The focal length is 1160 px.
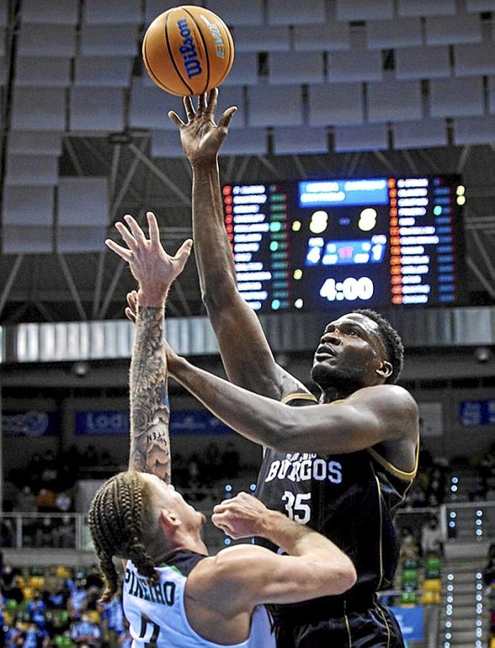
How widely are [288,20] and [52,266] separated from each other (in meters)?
9.79

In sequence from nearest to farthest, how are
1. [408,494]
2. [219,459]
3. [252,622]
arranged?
[252,622] < [408,494] < [219,459]

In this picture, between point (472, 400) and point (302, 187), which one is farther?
point (472, 400)

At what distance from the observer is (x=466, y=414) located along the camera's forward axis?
24375mm

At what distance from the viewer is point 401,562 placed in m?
16.5

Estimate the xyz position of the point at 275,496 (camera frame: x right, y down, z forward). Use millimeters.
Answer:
(89, 540, 3635)

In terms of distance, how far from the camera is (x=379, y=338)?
370cm

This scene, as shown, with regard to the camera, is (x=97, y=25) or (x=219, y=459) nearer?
(x=97, y=25)

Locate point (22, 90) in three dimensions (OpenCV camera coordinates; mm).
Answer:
(-2786, -2893, 14398)

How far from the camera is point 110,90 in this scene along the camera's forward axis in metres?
14.7

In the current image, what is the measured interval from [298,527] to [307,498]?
36 centimetres

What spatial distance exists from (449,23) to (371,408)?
37.7ft

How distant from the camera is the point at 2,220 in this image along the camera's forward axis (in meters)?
15.2

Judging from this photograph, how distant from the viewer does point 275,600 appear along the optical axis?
2.88 metres

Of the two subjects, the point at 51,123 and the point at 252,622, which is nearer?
the point at 252,622

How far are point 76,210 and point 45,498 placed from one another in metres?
7.46

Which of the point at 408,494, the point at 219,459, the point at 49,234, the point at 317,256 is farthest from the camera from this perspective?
the point at 219,459

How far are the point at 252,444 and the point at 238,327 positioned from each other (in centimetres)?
2115

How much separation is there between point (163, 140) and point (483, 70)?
13.8 feet

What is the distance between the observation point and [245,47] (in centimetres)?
1410

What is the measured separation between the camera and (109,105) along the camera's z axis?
48.1 ft

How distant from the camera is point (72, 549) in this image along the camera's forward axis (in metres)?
17.9

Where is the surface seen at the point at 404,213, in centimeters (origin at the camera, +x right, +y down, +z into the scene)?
(176, -124, 1298)
